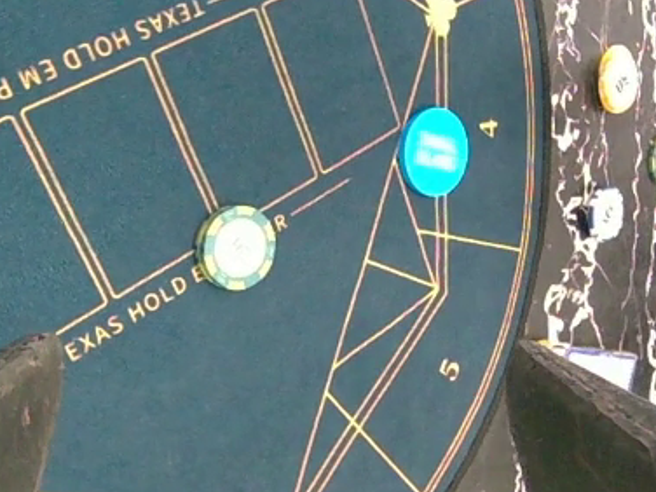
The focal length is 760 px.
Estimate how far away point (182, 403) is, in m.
0.36
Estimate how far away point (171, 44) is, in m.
0.33
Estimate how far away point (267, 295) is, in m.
0.38
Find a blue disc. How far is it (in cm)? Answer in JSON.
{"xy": [437, 142], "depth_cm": 42.6}
